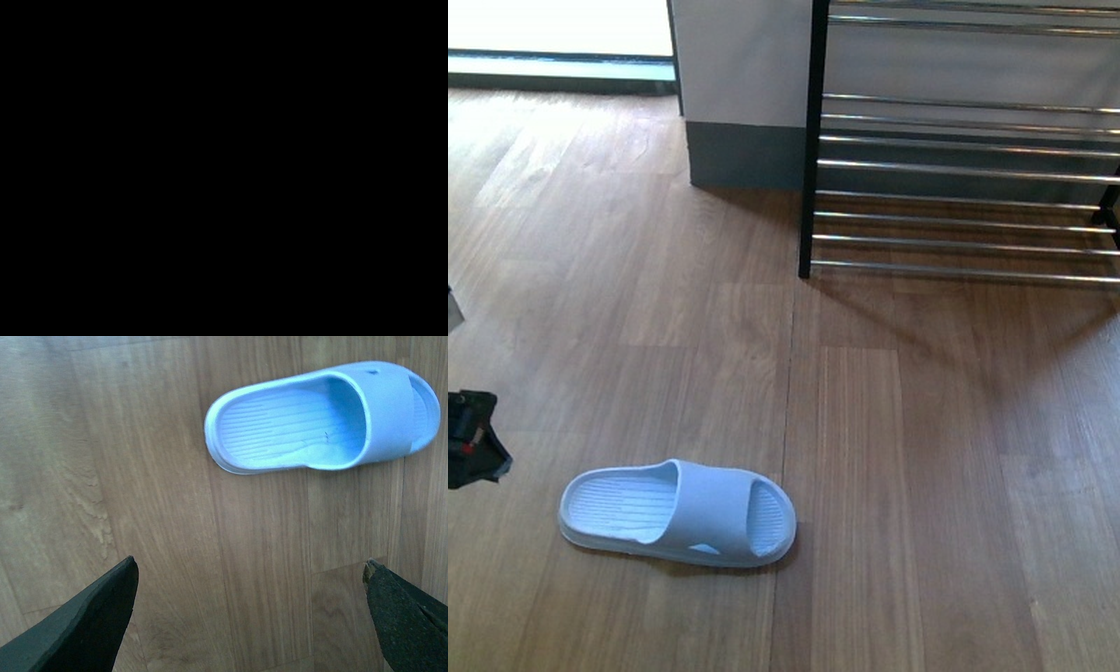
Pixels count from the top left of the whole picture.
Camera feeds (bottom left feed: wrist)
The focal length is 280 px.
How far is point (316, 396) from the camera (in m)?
0.274
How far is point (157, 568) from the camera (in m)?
0.303
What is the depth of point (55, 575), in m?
0.286
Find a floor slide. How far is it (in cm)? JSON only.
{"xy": [322, 416], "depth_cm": 27.9}
